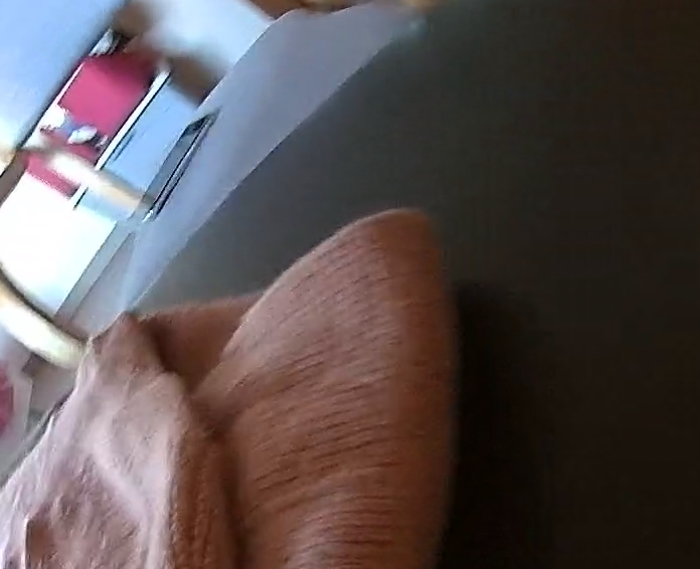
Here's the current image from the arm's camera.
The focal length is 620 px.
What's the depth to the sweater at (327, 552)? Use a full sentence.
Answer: From the viewpoint of this photo, the sweater at (327, 552) is 9.4 centimeters away.
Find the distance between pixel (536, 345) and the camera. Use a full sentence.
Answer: The distance between the lens and pixel (536, 345) is 13.9 centimeters.
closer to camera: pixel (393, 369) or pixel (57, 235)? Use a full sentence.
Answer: Comparing pixel (393, 369) with pixel (57, 235), the nearer to the camera is pixel (393, 369).
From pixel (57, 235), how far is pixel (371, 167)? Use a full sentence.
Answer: Taking depth into account, pixel (57, 235) and pixel (371, 167) are 256.8 centimeters apart.
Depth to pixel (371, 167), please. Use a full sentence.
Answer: Looking through the camera, pixel (371, 167) is about 23.9 centimeters away.
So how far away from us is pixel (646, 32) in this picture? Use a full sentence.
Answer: Along the camera's viewing axis, pixel (646, 32) is 16.6 centimeters out.
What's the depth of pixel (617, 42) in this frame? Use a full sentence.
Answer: The camera is separated from pixel (617, 42) by 17.4 centimeters.
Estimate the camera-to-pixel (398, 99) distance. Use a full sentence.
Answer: The z-distance from the camera to pixel (398, 99) is 25.3 centimeters.
